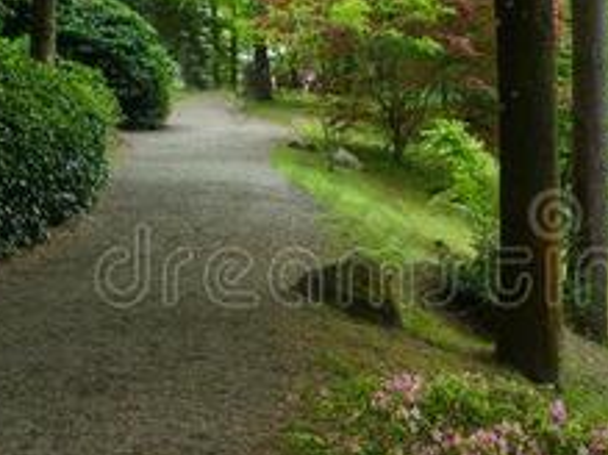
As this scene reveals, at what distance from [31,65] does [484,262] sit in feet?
16.9

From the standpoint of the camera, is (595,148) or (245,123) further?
(245,123)

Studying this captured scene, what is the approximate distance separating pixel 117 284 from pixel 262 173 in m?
6.05

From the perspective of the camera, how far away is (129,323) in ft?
23.4

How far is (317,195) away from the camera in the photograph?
488 inches

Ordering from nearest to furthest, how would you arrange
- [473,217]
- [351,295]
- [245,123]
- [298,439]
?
[298,439] < [351,295] < [473,217] < [245,123]

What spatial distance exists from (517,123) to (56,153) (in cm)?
516

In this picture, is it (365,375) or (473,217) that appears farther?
(473,217)

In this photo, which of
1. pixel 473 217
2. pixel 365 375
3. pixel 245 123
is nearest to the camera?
pixel 365 375

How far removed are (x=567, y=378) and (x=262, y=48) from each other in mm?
19795

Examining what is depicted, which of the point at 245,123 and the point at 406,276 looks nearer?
the point at 406,276

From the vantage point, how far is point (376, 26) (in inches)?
510

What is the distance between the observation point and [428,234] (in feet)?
37.8

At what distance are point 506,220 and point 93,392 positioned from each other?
277cm

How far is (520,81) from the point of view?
6333 mm

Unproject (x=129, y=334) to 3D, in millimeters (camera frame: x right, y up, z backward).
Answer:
(-1129, -701, -6879)

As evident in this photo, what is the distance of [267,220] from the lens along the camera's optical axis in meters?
10.7

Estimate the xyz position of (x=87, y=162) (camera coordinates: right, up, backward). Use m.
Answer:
(-2.21, 0.67, -10.93)

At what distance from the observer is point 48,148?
983 cm

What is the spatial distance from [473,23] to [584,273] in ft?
16.5

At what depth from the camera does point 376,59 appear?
13959 millimetres

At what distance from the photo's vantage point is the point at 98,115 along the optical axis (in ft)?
39.9

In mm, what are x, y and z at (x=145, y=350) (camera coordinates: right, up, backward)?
(-971, -771, -6532)
